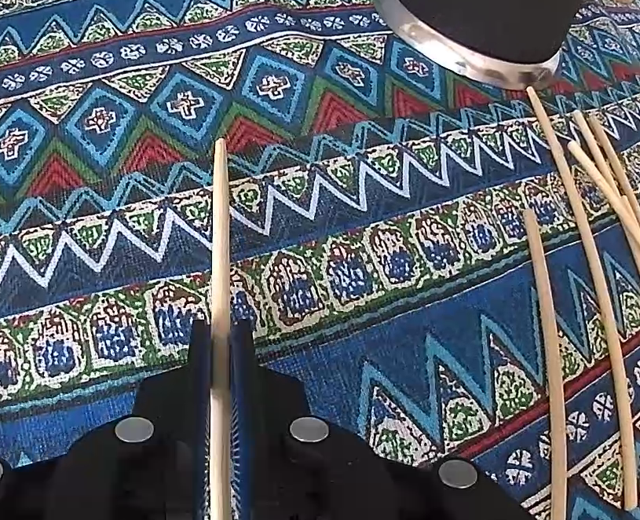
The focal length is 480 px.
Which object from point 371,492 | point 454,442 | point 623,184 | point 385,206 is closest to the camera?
point 371,492

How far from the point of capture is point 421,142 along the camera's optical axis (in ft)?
0.616

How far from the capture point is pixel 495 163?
0.193 meters

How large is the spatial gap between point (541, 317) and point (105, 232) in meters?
0.152

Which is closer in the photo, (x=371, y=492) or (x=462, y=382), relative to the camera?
(x=371, y=492)

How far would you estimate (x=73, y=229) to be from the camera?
14.3 cm

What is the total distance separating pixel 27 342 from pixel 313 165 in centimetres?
11.3

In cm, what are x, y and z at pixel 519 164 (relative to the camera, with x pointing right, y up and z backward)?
(8.8, 3.8, -19.4)

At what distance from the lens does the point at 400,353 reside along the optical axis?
144 millimetres

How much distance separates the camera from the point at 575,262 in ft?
0.571

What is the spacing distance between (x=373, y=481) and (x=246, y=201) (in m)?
0.109

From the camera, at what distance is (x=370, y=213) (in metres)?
0.167

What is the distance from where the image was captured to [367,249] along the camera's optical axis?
0.158 meters

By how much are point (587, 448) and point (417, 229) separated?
99 mm

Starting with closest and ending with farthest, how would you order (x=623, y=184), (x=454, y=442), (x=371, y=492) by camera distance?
(x=371, y=492), (x=454, y=442), (x=623, y=184)

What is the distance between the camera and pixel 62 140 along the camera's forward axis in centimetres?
16.0

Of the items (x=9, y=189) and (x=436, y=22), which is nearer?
(x=9, y=189)

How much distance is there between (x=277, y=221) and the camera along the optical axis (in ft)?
0.522

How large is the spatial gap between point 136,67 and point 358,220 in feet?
0.377

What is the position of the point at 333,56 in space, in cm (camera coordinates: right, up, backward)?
(0.9, 9.1, -20.6)

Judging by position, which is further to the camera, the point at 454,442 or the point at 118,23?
the point at 118,23

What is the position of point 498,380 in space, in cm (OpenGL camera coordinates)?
(5.8, -3.9, -14.5)

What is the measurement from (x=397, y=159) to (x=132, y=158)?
0.099 meters
